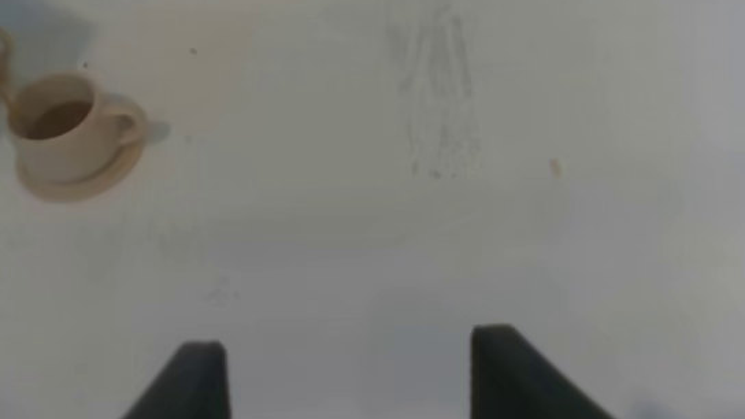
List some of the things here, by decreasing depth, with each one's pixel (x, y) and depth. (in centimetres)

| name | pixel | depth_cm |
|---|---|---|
| beige saucer | [129, 155] | 46.2 |
| beige cup | [85, 151] | 43.2 |

